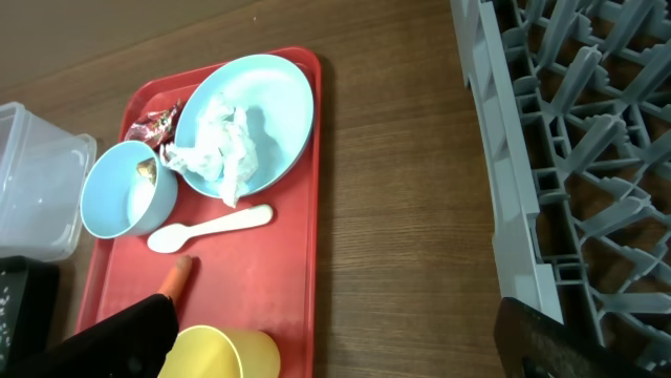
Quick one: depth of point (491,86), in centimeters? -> 25.1 cm
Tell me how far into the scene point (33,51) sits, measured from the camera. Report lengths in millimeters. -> 561 mm
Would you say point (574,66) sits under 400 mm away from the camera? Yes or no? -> yes
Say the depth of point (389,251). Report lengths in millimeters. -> 317 mm
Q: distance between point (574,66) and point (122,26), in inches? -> 23.2 in
